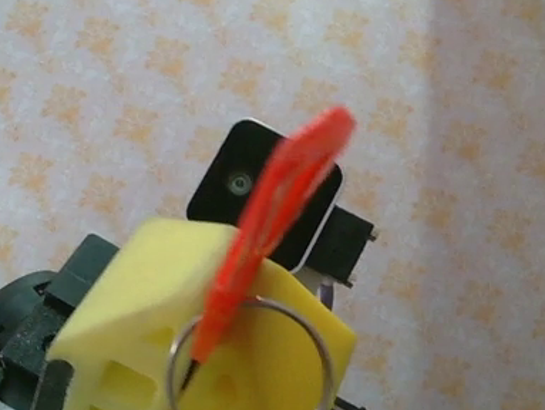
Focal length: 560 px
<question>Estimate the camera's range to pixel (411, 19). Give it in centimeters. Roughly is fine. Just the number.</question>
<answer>72</answer>
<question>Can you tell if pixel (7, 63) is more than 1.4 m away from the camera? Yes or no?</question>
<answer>no</answer>
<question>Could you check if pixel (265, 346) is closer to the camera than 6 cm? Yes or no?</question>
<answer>no</answer>
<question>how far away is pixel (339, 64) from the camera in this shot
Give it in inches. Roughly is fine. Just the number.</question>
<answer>28</answer>
